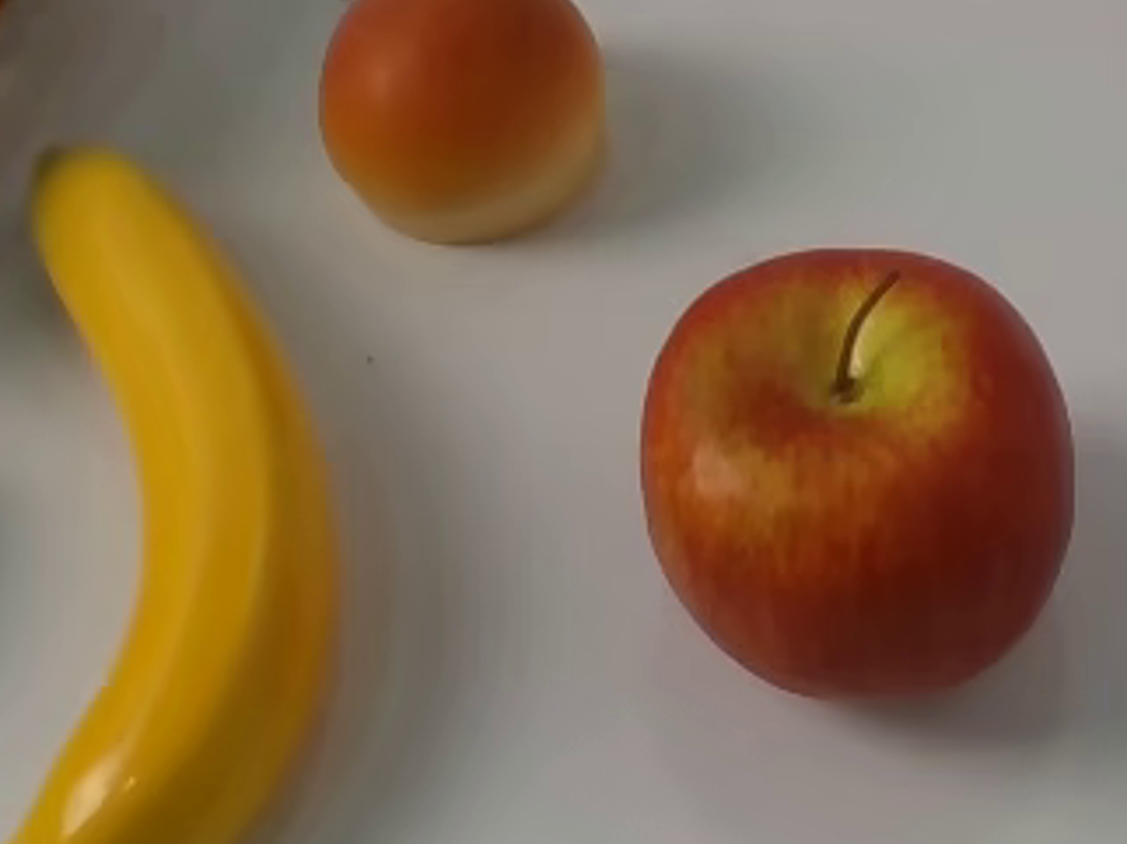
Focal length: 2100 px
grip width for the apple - 2.9 inches
